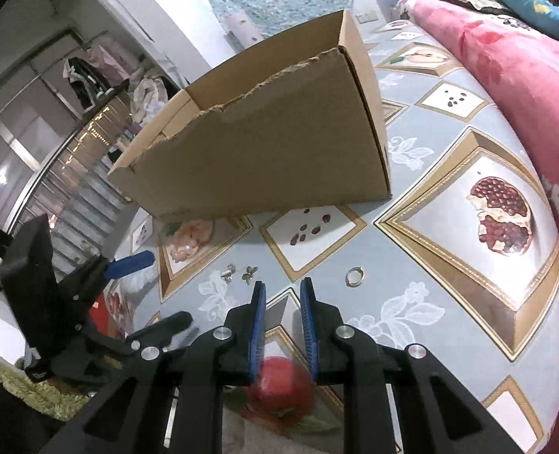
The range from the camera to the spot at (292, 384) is 12.4 centimeters.
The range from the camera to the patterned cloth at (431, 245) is 12.8 centimeters.
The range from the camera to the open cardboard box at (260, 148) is 15.0 centimeters.
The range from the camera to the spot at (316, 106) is 11.4 centimeters.
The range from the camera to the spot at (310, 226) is 18.7 centimeters.
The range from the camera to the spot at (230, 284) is 19.5 centimeters.
